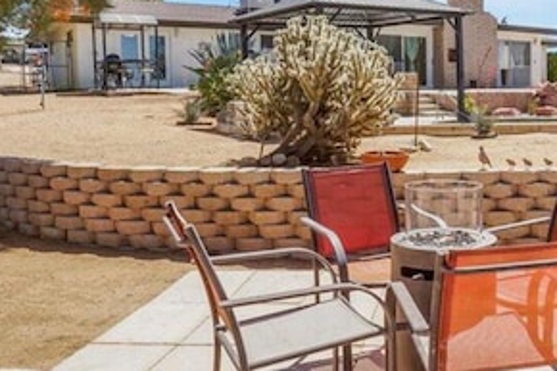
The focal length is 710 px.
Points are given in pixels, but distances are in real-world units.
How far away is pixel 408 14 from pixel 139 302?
11300mm

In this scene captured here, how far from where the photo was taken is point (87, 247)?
6.92m

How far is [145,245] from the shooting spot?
669 cm

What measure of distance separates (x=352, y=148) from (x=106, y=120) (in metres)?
7.95

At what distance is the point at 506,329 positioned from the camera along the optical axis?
2252mm

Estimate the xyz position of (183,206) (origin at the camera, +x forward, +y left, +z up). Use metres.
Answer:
(6.57, 0.81, -0.18)

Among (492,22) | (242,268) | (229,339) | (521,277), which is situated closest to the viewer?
(521,277)

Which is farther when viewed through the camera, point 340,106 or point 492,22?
point 492,22

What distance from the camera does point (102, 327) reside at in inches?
182

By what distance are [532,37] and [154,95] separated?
16.0 metres

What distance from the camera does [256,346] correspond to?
2.71 meters

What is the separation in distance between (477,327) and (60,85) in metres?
25.8

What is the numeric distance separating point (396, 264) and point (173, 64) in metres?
25.0

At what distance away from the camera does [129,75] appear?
25271 millimetres

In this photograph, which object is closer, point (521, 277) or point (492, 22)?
point (521, 277)

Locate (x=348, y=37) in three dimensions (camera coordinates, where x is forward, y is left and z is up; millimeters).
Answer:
(7658, -761, 1596)

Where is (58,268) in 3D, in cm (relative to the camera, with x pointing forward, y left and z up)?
(624, 174, -66)

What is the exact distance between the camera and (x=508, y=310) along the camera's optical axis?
7.27 feet

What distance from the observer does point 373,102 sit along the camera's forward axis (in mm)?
7506

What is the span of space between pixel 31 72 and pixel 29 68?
4661mm

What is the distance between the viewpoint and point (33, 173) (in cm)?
734

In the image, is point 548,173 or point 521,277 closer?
point 521,277

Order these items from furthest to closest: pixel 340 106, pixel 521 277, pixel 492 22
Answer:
pixel 492 22 → pixel 340 106 → pixel 521 277
